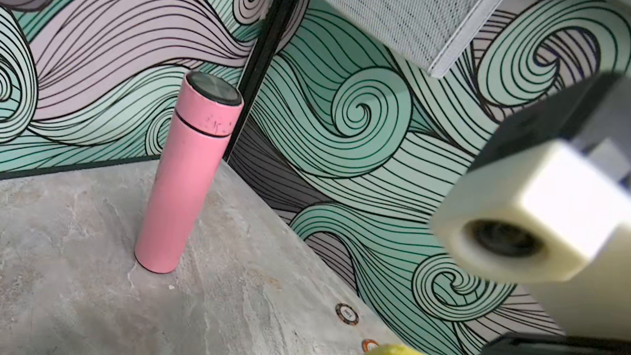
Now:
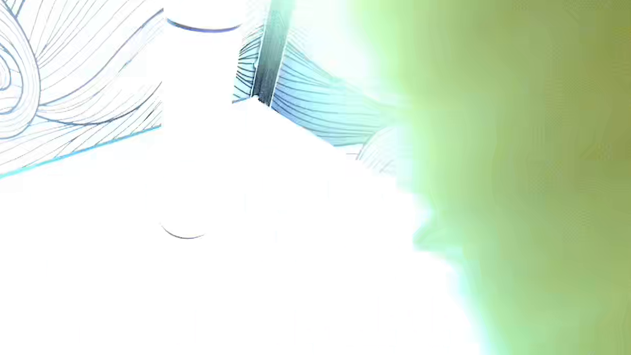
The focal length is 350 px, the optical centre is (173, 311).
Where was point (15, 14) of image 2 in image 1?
[28, 40]
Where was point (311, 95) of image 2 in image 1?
[261, 163]
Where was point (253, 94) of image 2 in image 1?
hidden
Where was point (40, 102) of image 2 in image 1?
[33, 118]
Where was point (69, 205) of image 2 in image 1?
[51, 222]
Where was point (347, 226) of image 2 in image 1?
[279, 284]
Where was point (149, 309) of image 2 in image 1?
[119, 333]
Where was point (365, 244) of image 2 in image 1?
[290, 301]
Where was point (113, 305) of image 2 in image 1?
[88, 324]
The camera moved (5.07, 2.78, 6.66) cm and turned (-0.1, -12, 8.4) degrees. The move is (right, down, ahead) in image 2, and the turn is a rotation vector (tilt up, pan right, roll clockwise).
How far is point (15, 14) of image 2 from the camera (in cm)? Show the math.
In image 1: (28, 40)
Lens distortion: small, but non-square pixels can throw off triangulation
Estimated depth ≈ 40.6 cm
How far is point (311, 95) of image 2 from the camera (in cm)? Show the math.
In image 1: (261, 163)
Lens distortion: small, but non-square pixels can throw off triangulation
Estimated depth ≈ 61.7 cm
